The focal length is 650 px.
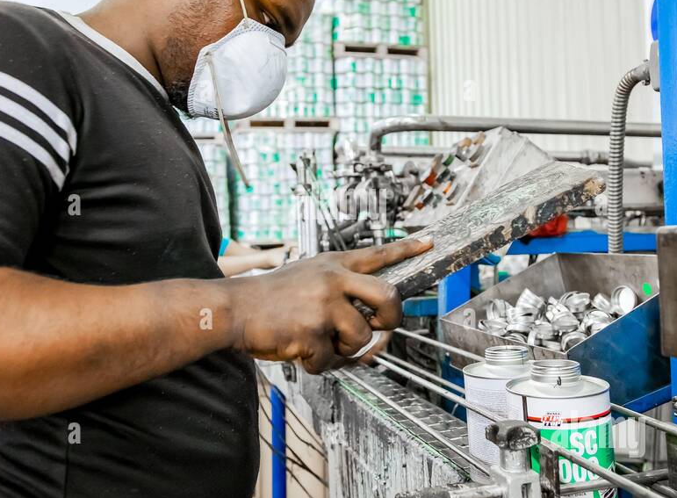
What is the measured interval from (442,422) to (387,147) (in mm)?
1980

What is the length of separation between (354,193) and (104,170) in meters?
1.63

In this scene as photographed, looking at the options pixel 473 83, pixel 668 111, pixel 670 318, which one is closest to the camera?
pixel 670 318

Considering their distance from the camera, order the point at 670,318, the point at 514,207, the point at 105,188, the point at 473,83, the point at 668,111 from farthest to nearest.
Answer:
the point at 473,83 → the point at 668,111 → the point at 514,207 → the point at 105,188 → the point at 670,318

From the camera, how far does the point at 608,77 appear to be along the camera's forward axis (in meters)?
3.61

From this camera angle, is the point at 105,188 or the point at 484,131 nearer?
the point at 105,188

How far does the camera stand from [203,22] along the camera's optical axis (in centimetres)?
110

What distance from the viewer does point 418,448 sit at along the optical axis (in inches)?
44.3

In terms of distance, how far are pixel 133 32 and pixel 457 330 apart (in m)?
1.03

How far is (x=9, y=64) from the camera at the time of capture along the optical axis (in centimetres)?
75

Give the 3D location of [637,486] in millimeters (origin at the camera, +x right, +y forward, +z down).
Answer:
(377, 815, 299)

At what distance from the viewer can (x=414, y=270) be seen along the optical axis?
103 centimetres

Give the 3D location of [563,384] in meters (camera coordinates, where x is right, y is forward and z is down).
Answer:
(0.34, 0.98, 0.20)

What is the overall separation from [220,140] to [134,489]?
5362 mm

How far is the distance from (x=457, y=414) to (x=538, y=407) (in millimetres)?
1017

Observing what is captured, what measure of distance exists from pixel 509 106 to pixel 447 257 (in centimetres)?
397

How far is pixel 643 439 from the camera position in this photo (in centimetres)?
263

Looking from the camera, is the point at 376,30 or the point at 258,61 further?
the point at 376,30

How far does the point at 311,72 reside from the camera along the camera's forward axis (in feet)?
19.5

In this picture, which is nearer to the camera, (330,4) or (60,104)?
(60,104)

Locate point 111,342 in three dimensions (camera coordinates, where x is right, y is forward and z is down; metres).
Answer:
(-0.25, 0.71, 0.10)

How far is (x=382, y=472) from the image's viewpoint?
4.21 ft

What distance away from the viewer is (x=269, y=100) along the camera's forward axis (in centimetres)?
136
